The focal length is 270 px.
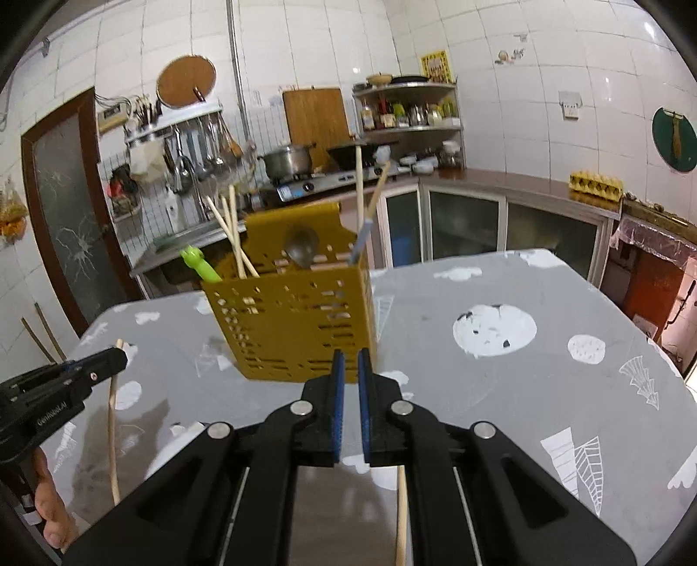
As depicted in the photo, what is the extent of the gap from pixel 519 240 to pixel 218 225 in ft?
4.639

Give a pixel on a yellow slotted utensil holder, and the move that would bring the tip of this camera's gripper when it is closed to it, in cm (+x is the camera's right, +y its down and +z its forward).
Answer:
[296, 331], offset (-4.9, 0.4, 10.8)

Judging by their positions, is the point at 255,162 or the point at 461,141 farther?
the point at 461,141

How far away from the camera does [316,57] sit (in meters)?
1.337

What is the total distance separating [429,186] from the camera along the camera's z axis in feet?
4.563

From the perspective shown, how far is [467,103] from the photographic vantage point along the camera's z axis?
1.410 meters

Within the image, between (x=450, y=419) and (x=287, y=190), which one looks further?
(x=287, y=190)

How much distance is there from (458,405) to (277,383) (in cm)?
18.7

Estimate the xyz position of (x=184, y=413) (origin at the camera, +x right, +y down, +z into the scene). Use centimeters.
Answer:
(-18.7, 14.5, 23.7)

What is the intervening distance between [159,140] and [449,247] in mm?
1748

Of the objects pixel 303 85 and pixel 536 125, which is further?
pixel 303 85

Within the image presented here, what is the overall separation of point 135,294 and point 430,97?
239.5 cm

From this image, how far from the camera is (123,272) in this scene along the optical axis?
1.192 metres

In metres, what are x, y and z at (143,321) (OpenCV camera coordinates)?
(-0.419, 0.071, 0.423)

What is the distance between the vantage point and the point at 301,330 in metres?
0.236

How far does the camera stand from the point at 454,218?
1.368 meters

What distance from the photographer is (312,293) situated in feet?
0.706

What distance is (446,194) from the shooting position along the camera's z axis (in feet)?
4.350

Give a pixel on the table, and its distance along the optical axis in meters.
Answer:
(545, 392), 0.194 meters
